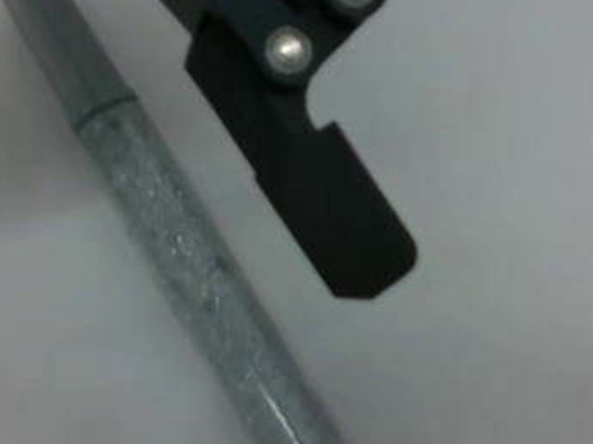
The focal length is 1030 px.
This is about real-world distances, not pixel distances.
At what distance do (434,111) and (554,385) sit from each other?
59 mm

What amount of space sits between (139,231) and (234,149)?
0.03 m

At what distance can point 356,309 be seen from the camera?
0.20 m

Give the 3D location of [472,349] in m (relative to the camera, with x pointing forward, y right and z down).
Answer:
(0.201, 0.034, 0.025)

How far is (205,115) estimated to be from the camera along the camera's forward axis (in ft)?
0.69

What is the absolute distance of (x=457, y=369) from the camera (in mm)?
200

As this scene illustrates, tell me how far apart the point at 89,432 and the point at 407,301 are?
0.216 ft

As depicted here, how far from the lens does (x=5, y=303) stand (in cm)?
20.2

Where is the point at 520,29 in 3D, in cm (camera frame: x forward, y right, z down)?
(21.3, 4.6, -4.0)

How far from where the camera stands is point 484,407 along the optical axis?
198mm

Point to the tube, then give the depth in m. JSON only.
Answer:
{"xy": [180, 262], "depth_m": 0.192}

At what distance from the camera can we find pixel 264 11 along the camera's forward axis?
124mm

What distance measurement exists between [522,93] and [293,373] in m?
0.07

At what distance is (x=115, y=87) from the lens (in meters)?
0.20

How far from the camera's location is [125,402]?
0.20m
